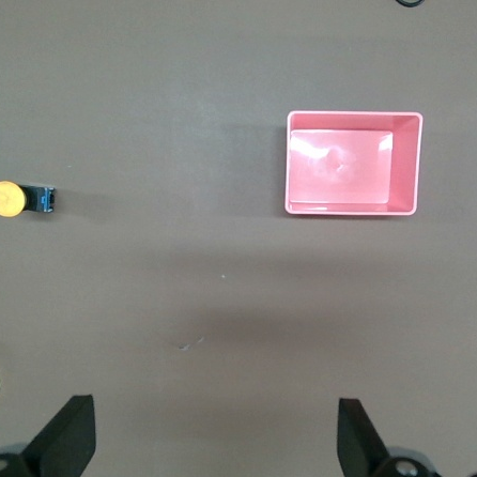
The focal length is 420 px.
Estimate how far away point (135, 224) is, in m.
0.53
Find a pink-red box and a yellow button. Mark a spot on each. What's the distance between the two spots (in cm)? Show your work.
Pink-red box: at (354, 114), depth ≈ 44.7 cm
Yellow button: at (9, 198), depth ≈ 44.7 cm
Difference across the image ≈ 38.6 cm
Depth difference = 44.7 - 44.7 = 0.0 cm
Total distance = sqrt(difference across the image^2 + depth difference^2) = sqrt(38.6^2 + 0.0^2) = 38.6 cm
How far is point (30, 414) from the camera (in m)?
0.57
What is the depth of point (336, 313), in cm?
54.6
